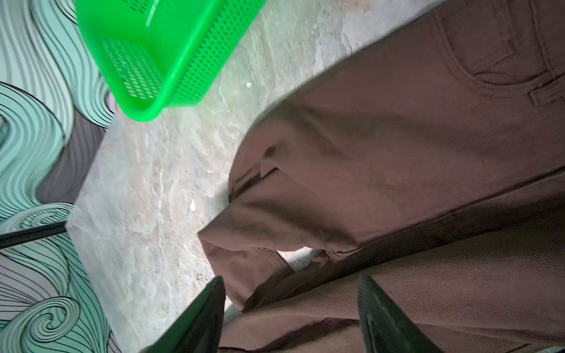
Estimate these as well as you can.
Between the point at x=253, y=28 and the point at x=303, y=145, the one lying at greater depth is the point at x=253, y=28.
Of the point at x=262, y=62 and the point at x=122, y=174, the shallower in depth is the point at x=262, y=62.
The point at x=86, y=85 appears at a camera distance of 434 millimetres.
Relative to the camera, the point at x=491, y=246 sits at a depth of 173 millimetres.
The real-world distance between the point at x=253, y=28 and the point at x=224, y=55 is approximately 59 millimetres.
The distance from the camera to the point at x=224, y=55 is 301 millimetres.
